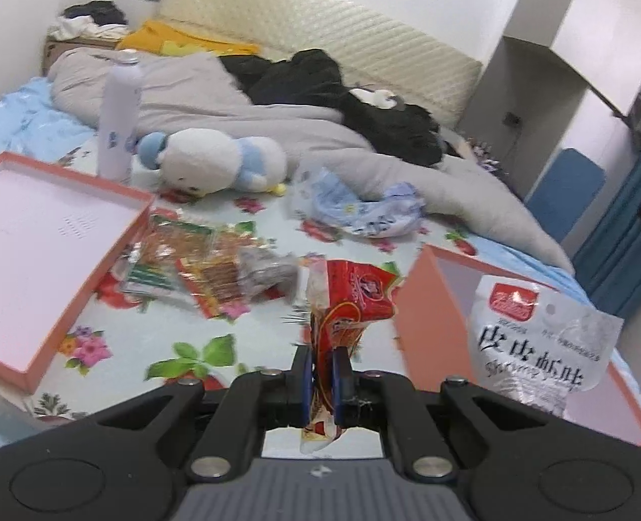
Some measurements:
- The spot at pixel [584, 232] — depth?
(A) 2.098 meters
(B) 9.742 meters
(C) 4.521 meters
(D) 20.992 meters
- (A)
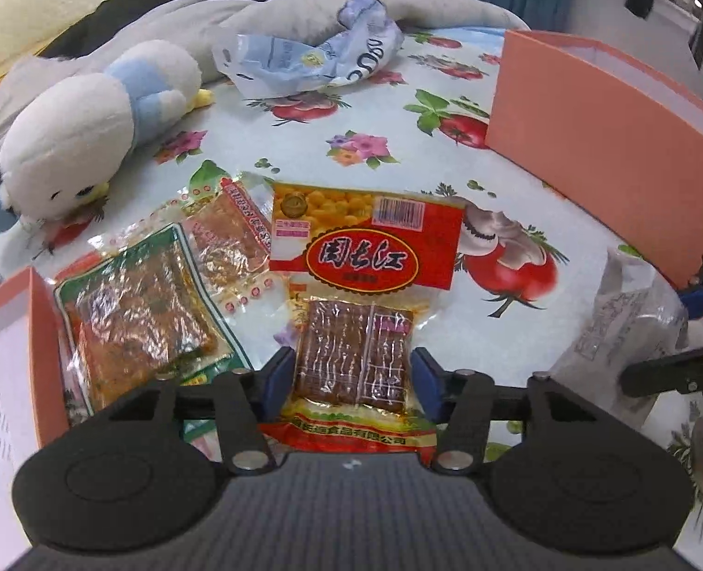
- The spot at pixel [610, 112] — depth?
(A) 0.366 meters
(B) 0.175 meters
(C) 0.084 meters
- (B)
